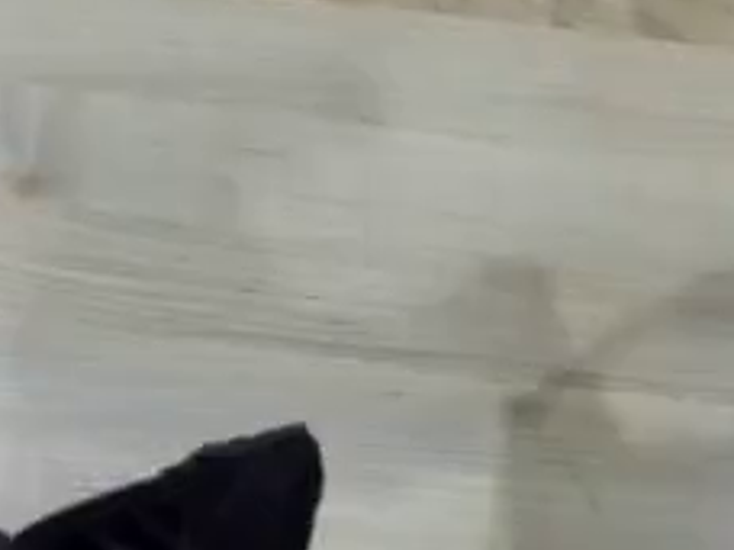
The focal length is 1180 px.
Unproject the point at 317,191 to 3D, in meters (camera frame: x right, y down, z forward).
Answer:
(-0.018, -0.032, 0.470)

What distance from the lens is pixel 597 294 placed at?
44.6cm

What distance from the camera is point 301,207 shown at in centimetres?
47.1

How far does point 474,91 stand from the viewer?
0.461 meters

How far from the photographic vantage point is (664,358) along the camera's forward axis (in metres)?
0.439

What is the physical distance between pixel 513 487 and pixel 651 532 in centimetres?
5.6

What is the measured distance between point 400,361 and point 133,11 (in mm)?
171

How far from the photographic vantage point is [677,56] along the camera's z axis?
17.56 inches

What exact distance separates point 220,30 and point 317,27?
0.123ft

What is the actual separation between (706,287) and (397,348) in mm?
121

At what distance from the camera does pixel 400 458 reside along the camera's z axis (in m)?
0.457

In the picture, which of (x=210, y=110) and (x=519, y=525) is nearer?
(x=519, y=525)

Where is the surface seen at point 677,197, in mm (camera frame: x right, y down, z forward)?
(119, -30, 442)

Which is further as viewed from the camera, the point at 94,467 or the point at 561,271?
the point at 94,467

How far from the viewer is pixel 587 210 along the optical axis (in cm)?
44.9

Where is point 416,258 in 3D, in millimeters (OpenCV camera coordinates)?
(20, -6, 461)

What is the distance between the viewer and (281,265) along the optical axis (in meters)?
0.471

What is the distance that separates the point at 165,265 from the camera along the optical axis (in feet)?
1.575

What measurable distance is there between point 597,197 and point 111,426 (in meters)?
0.209

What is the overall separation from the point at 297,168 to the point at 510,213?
84 millimetres
